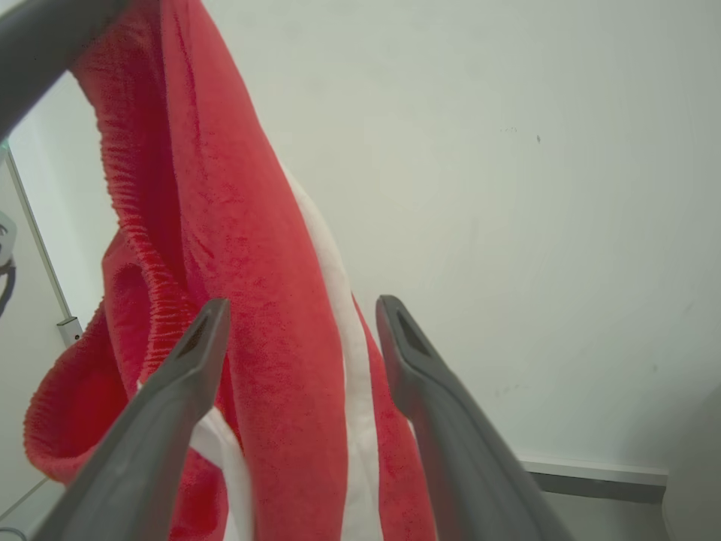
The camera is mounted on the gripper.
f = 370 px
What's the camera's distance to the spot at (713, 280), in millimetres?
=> 496 millimetres or so.
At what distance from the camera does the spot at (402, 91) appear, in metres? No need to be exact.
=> About 0.53 metres from the camera.
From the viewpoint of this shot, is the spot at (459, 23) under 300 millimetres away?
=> No.
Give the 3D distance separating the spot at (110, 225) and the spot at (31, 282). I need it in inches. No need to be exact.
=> They're about 8 inches apart.
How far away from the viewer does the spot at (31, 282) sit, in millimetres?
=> Depth: 690 millimetres.
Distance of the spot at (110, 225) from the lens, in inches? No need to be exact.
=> 29 inches.
